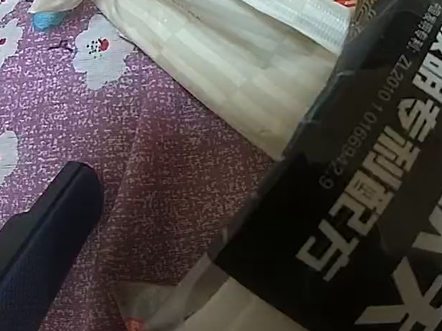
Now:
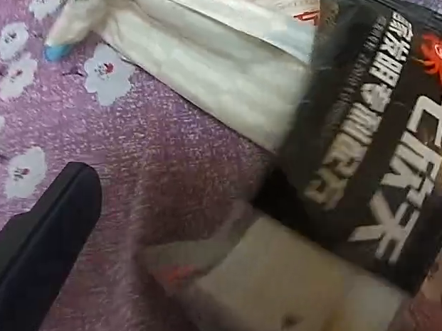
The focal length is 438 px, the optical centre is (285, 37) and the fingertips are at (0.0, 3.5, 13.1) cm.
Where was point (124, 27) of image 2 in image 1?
out of view
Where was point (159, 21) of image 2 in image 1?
out of view
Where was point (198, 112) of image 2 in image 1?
[204, 110]
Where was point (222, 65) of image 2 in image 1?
[237, 55]
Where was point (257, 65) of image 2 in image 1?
[281, 59]
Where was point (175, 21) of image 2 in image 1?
out of view
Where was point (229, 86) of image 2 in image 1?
[244, 82]
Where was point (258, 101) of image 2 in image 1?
[277, 105]
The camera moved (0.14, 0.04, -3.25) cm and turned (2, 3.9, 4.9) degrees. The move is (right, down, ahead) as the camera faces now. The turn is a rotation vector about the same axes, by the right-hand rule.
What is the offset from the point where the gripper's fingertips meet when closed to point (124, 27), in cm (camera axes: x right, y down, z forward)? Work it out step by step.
Match in image 1: out of view, so can't triangulate
Depth by eye ≈ 15.8 cm
Right of the camera ≈ -6.1 cm
Down from the camera ≈ -0.4 cm
Offset = (right, down, depth) - fingertips = (-6.1, -0.4, 15.8) - (0.0, 3.5, 13.1) = (-6.1, -3.9, 2.7) cm
Between the fingers? no
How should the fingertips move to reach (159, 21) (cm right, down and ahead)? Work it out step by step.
Match in image 1: out of view, so can't triangulate
Depth by eye ≈ 14.9 cm
Right of the camera = (x - centre x) × depth / focal length = (159 - 285) × 14.9 / 438 = -4.3 cm
Down from the camera = (y - centre y) × depth / focal length = (21 - 37) × 14.9 / 438 = -0.5 cm
Offset = (right, down, depth) - fingertips = (-4.3, -0.5, 14.9) - (0.0, 3.5, 13.1) = (-4.3, -4.0, 1.8) cm
Between the fingers? no
